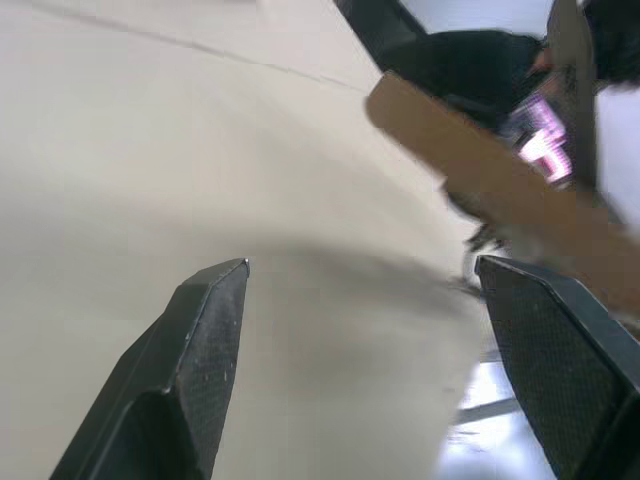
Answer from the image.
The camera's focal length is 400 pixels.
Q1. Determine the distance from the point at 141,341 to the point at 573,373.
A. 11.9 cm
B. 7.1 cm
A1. B

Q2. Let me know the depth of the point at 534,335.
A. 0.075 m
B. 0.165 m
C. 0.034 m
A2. A

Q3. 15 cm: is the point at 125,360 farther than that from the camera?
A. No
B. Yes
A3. A

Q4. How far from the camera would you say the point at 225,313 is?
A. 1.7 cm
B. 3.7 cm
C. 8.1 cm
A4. C

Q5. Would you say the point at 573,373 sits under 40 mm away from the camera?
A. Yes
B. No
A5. B

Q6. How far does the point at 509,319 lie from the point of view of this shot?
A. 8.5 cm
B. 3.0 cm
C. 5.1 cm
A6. A

